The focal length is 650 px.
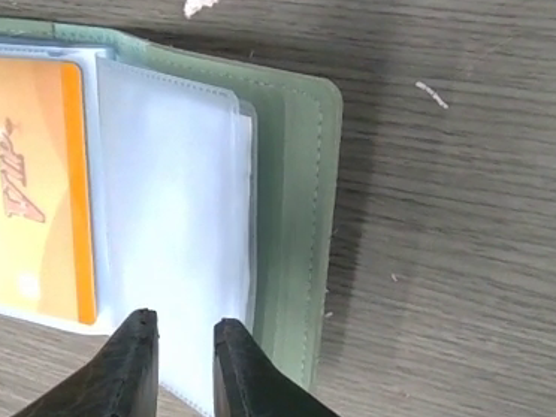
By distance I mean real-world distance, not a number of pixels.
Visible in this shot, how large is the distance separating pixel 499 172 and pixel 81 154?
0.377ft

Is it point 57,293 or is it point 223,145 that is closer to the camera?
point 223,145

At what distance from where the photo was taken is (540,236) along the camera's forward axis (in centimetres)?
17.2

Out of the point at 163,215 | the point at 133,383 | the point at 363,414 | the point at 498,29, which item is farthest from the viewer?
the point at 363,414

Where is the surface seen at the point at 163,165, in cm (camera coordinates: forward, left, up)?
(17.9, 3.2, 1.2)

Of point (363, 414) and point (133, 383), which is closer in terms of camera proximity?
point (133, 383)

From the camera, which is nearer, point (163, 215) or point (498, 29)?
point (498, 29)

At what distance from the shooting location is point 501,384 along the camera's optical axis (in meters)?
0.19

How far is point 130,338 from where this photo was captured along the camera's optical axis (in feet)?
0.40

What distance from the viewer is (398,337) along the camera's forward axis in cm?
19.3

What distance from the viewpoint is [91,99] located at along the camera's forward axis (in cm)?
18.3

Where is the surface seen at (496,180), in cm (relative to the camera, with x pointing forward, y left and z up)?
(17.0, -5.4, 0.7)

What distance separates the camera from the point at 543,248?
0.568ft

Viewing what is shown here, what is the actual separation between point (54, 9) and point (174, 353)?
0.11 meters

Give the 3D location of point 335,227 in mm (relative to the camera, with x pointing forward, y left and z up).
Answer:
(187, -16, -6)

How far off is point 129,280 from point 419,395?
0.10 m

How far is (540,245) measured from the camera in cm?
17.3

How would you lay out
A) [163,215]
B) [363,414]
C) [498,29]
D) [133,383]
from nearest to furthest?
1. [133,383]
2. [498,29]
3. [163,215]
4. [363,414]

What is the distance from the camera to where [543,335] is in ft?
0.59

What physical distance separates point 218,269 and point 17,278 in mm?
79

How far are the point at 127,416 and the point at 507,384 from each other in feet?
0.44

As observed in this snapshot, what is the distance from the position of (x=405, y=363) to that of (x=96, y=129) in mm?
115

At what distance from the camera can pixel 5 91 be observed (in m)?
0.19
